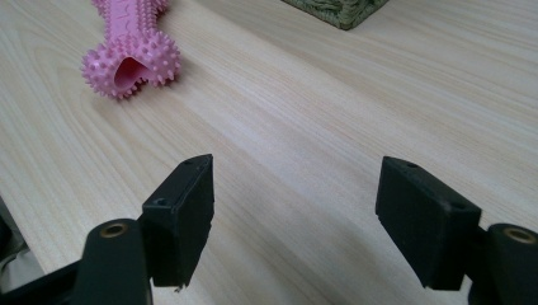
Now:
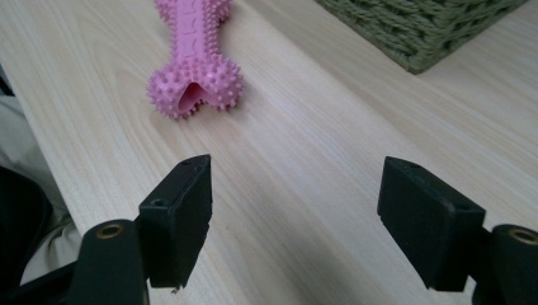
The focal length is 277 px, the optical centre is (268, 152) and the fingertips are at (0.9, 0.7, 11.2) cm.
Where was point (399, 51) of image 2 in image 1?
[327, 10]
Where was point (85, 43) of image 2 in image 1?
[25, 49]
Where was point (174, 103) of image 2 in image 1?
[109, 79]
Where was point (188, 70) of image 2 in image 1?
[121, 46]
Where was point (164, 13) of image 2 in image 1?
[101, 8]
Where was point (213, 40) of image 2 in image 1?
[148, 22]
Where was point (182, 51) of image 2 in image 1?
[115, 32]
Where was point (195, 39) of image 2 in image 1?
[128, 21]
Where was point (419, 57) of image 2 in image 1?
[345, 10]
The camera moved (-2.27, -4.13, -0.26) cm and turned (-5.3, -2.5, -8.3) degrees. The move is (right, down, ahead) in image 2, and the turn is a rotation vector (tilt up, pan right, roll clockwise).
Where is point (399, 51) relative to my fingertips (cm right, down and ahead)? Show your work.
Same point in image 1: (327, 10)
Lens distortion: small
With the camera's turn undone = (327, 10) rotated by (5.3, 2.5, 8.3) degrees = (366, -14)
Shift in y = -14 − 51 = -65 px
Pixels from centre = -14 − 152 = -166 px
Depth = (focal length × move down − pixels from centre × move ahead) ÷ shift = (277 × (-4.13) − (-166) × (-0.26)) ÷ (-65) = (-1144.01 − 43.16) ÷ (-65) = -1187.17 ÷ (-65) = 18.3 cm
Right of the camera = (x − centre x) × depth ÷ focal length = (399 − 268) × 18.3 ÷ 277 = 8.7 cm
Down from the camera = (y − centre y) × depth ÷ focal length = (51 − 152) × 18.3 ÷ 277 = -6.7 cm
Offset = (right, down, depth) − fingertips = (8.7, -6.7, 18.3) − (0.9, 0.7, 11.2) = (7.8, -7.4, 7.1) cm
Between the fingers? no
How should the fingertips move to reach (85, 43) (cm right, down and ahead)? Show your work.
Same point in image 1: (25, 49)
Lens distortion: small
With the camera's turn undone = (25, 49) rotated by (5.3, 2.5, 8.3) degrees = (54, -11)
Shift in y = -11 − 43 = -54 px
Pixels from centre = -11 − 152 = -163 px
Depth = (focal length × move down − pixels from centre × move ahead) ÷ shift = (277 × (-4.13) − (-163) × (-0.26)) ÷ (-54) = (-1144.01 − 42.38) ÷ (-54) = -1186.39 ÷ (-54) = 22.0 cm
Right of the camera ≈ -14.7 cm
Down from the camera ≈ -8.7 cm
Offset = (right, down, depth) − fingertips = (-14.7, -8.7, 22.0) − (0.9, 0.7, 11.2) = (-15.6, -9.4, 10.8) cm
Between the fingers? no
